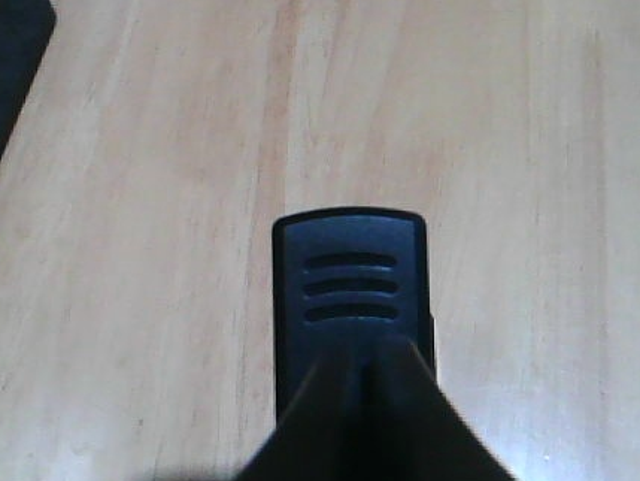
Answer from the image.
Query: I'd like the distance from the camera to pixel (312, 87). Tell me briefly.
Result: 26.9 cm, roughly.
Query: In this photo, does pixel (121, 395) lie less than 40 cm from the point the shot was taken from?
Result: Yes.
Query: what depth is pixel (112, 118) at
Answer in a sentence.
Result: That's 27.6 cm.
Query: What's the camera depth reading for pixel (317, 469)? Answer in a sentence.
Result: Its depth is about 8.1 cm.
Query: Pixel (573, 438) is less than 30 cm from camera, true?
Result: Yes.
